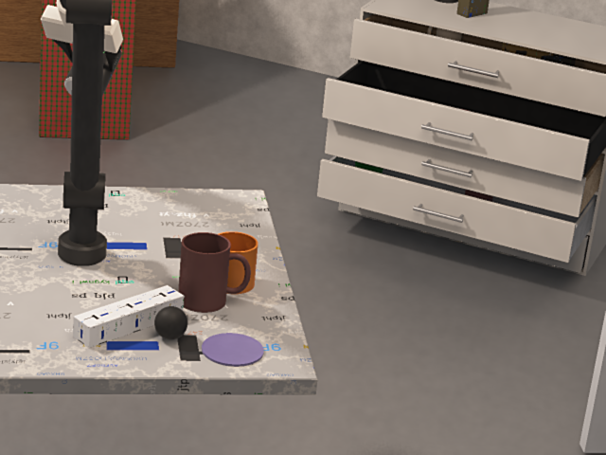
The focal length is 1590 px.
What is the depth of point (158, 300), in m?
2.540
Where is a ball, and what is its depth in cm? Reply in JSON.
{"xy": [170, 322], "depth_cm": 247.4}
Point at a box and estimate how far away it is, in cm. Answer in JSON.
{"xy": [123, 317], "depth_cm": 248.4}
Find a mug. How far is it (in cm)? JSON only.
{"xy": [207, 271], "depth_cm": 256.2}
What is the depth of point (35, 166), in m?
4.561
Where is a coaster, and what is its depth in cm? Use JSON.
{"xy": [232, 349], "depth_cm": 248.8}
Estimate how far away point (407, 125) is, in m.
4.032
